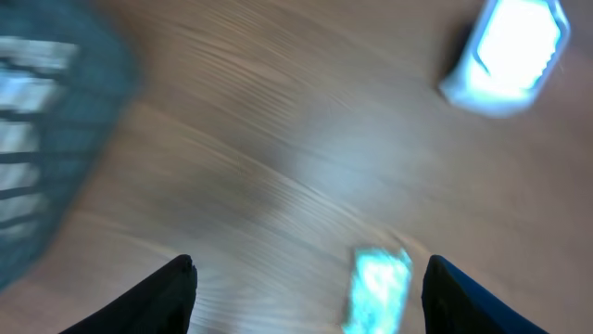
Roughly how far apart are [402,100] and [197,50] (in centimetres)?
29.3

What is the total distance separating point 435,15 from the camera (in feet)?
1.408

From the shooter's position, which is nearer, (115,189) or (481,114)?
(115,189)

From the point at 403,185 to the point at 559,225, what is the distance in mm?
250

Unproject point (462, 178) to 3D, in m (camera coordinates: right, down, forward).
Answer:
(0.241, 0.015, 0.437)

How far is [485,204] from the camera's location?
1.443ft

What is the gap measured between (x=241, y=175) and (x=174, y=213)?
0.105 m

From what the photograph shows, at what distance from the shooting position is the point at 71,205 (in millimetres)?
402

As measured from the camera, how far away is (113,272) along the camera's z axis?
0.408 meters

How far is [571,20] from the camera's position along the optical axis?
42.4cm

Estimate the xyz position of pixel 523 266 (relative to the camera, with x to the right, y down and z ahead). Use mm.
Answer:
(337, 148, 446)

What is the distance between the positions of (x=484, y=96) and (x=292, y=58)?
0.855 ft

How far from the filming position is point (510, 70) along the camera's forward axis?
36.7 centimetres

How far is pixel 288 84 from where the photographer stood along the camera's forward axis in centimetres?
41.8

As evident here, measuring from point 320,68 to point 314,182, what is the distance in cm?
15.9

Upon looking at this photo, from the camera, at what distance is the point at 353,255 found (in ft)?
1.406

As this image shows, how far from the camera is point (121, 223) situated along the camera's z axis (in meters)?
0.406

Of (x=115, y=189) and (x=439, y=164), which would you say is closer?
(x=115, y=189)

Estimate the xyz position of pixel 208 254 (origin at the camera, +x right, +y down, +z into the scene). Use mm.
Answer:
(-124, 120, 415)

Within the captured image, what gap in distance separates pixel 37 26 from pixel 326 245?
45.7cm
